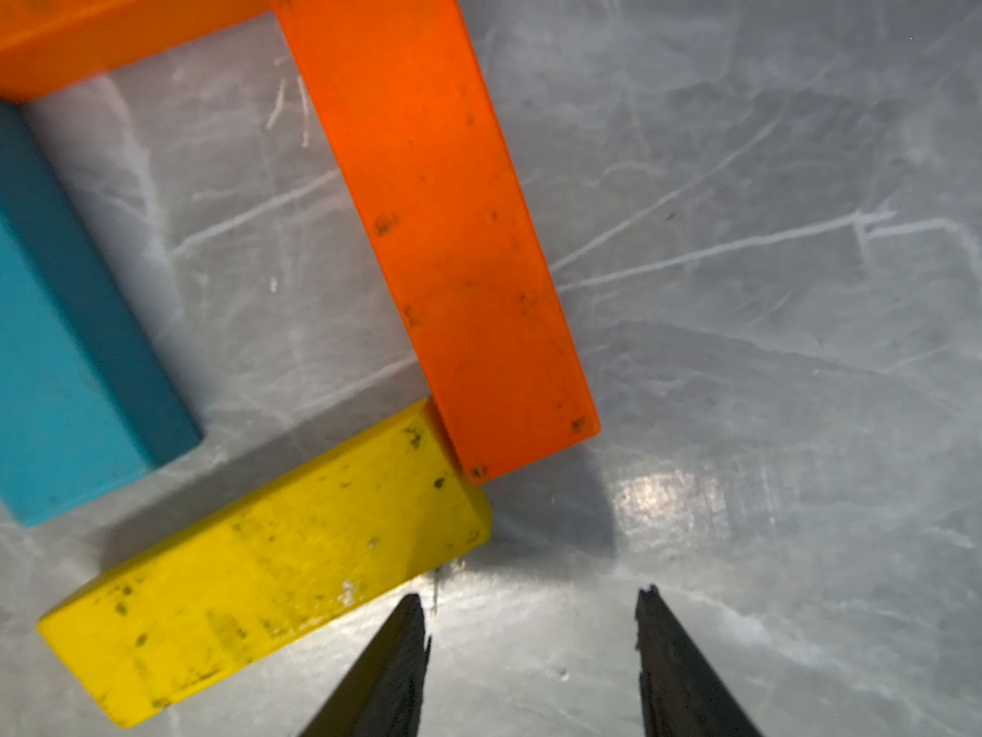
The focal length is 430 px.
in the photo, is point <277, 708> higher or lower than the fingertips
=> lower
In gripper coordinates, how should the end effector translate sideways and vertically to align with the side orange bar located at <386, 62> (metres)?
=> 0.026 m to the left, 0.100 m up
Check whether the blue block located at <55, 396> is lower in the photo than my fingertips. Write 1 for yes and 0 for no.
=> 0
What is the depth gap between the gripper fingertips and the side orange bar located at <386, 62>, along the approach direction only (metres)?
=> 0.026 m
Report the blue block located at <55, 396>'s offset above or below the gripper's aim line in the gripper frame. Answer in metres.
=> 0.048 m up
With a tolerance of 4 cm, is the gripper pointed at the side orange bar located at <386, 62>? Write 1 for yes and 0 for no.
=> 0
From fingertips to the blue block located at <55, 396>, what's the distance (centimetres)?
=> 10.3 cm
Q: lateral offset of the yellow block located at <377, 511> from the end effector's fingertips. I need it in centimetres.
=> 3.3 cm to the left
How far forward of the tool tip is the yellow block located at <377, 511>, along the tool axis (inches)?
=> 0.2 in
